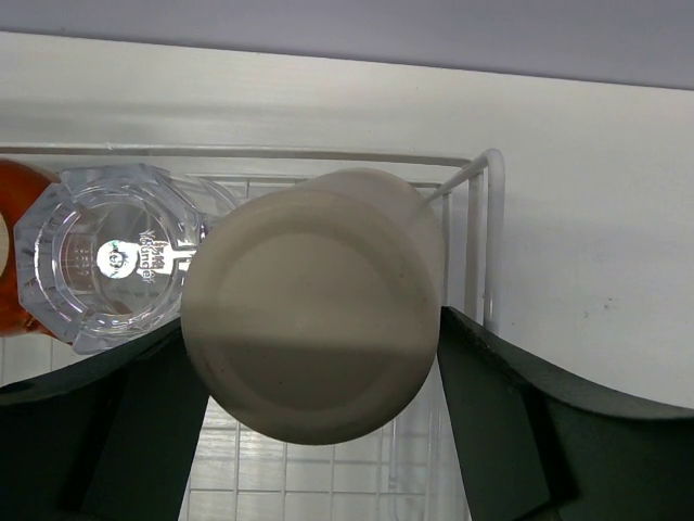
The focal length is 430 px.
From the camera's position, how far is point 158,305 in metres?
0.141

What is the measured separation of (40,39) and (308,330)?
30.4 centimetres

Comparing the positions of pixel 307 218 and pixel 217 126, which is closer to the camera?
pixel 307 218

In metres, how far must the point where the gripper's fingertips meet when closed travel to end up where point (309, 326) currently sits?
0.056

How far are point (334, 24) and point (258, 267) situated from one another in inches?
8.04

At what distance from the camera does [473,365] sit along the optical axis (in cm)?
10.8

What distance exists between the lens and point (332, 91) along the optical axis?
0.272 m

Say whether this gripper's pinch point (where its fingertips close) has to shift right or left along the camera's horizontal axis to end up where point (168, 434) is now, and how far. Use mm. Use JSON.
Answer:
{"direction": "left", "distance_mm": 38}

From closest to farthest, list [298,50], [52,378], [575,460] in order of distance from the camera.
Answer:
[575,460] < [52,378] < [298,50]

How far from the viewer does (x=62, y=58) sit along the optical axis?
0.271 m

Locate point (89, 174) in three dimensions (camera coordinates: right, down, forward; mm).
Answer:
(-83, -29, 137)

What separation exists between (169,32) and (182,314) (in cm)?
23.9

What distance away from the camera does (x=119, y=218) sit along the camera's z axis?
13.7cm

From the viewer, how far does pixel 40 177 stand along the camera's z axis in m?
0.178

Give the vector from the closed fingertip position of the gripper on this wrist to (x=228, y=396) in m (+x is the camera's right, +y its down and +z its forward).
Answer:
(-0.021, 0.013, -0.051)

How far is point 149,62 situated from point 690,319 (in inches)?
15.32

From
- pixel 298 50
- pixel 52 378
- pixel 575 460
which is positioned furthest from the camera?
pixel 298 50

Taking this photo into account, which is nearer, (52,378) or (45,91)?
(52,378)

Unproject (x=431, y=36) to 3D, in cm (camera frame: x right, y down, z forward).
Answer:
(5.0, -13.2, 24.5)

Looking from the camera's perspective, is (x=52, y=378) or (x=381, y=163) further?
(x=381, y=163)

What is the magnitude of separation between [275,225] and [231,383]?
1.50 inches

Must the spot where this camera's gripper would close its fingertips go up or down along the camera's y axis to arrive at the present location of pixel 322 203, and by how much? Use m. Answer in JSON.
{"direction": "up", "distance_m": 0.031}

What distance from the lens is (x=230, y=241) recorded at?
9.5 cm

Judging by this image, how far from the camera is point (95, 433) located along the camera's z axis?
0.075 meters

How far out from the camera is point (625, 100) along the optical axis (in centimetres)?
27.2

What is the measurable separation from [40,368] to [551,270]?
0.338m

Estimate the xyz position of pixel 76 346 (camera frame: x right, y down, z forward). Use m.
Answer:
(-0.088, 0.027, 0.137)
